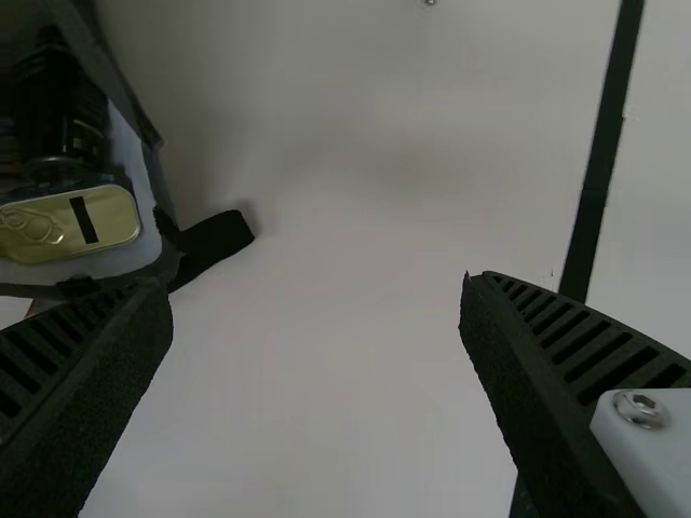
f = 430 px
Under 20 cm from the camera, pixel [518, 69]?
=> Nope.
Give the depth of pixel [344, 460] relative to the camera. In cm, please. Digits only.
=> 31.3
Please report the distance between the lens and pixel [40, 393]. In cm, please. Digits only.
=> 7.0
